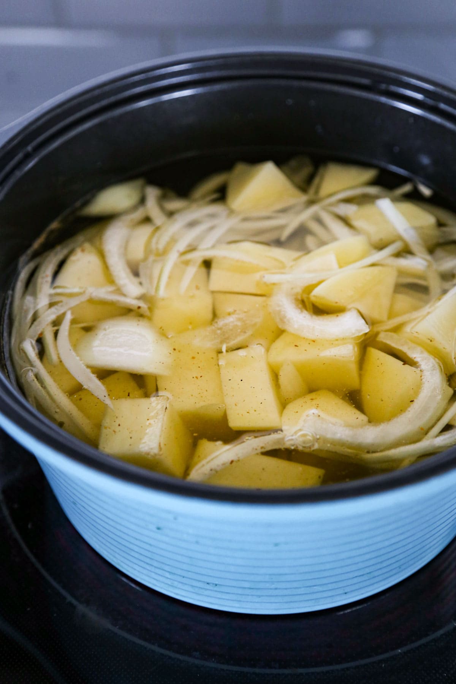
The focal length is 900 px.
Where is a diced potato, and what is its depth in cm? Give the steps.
Pixel: (266, 474)
Edge pixels: (211, 475), (323, 474)
Span in the image = sqrt((323 - 211)^2 + (475 - 474)^2) = 112 px
Physical span: about 4.6 cm
Distance = focal length * physical span / span in the image = 900 * 4.6 / 112 = 37.0 cm
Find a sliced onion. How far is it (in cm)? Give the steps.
Pixel: (388, 428)
Edge pixels: (312, 448), (444, 375)
Span in the image = sqrt((444 - 312)^2 + (448 - 375)^2) = 151 px
Physical span: about 6.3 cm
Distance = focal length * physical span / span in the image = 900 * 6.3 / 151 = 37.5 cm
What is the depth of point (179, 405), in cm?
39.4
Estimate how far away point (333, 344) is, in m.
0.414
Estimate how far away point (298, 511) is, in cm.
30.2
